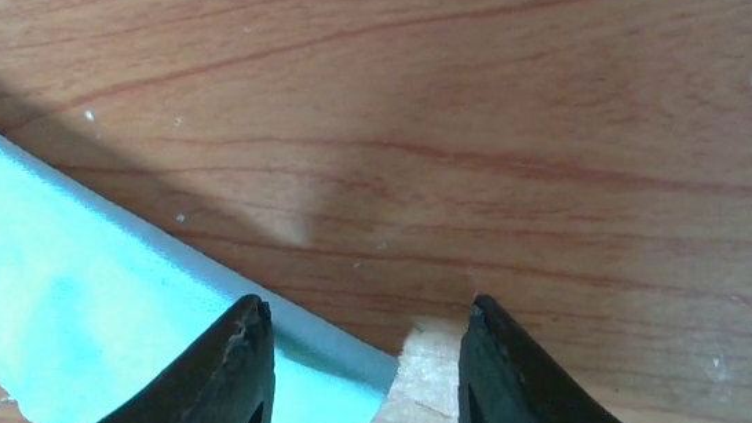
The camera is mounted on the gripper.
<question>If I wanted my jaws lined up with the light blue cleaning cloth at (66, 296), how far would I slide sideways? Answer in a sentence.</question>
<answer>In the left-right direction, the light blue cleaning cloth is displaced from the claw by 0.068 m to the left.</answer>
<question>How deep is the light blue cleaning cloth relative to the fingertips, in the gripper's pointing direction? Answer in a sentence.</question>
<answer>For the fingertips to be even with the light blue cleaning cloth, the arm must advance 0.019 m.</answer>
